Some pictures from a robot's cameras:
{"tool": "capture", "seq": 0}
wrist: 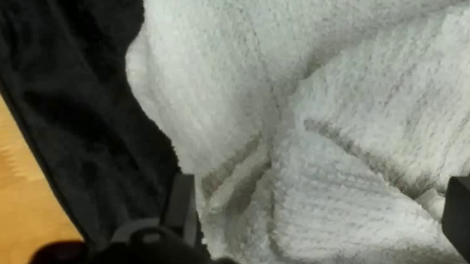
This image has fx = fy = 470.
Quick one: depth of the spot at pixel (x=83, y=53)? Around 21.6 centimeters.
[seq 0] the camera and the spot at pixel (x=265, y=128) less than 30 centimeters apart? yes
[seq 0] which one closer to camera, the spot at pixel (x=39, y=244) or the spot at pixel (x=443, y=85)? The spot at pixel (x=443, y=85) is nearer.
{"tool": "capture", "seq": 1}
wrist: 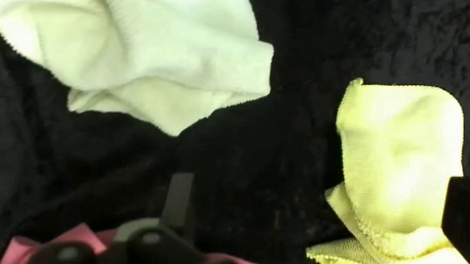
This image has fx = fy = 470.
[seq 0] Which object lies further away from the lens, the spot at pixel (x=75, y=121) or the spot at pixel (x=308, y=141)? The spot at pixel (x=75, y=121), by depth.
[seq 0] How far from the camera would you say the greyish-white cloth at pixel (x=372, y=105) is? Somewhere near 19.1 centimeters.
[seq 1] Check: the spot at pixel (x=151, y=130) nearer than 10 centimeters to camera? no
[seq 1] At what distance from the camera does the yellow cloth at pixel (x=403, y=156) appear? Estimated at 33.6 centimeters.
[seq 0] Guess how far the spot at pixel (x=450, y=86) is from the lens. Maybe 19.4 centimeters.
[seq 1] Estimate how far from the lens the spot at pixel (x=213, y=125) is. 32.5 centimeters.
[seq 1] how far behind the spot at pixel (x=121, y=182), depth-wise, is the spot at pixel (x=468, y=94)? 8.6 centimeters farther.
